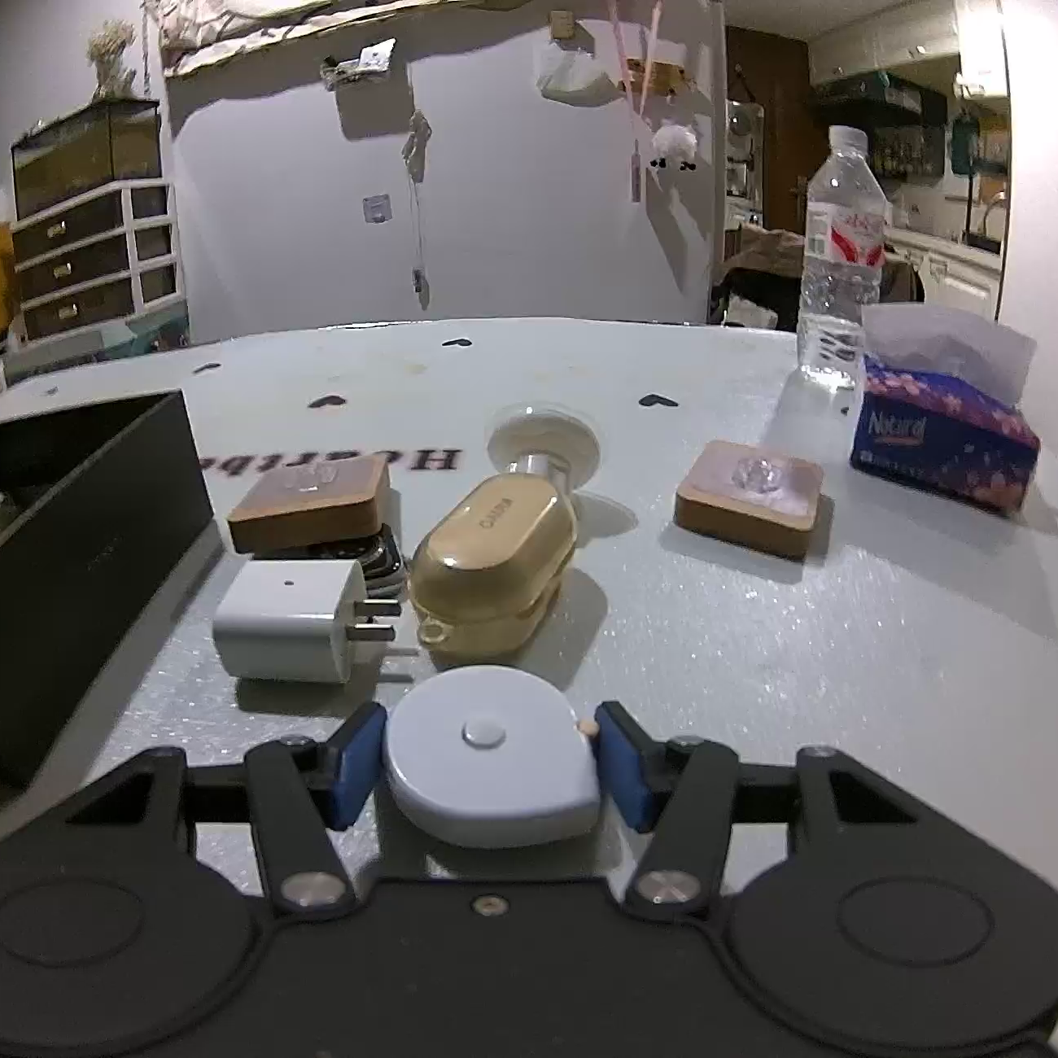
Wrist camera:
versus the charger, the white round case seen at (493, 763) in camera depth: closer
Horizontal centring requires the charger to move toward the right.
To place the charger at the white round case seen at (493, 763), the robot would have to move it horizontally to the right in the image.
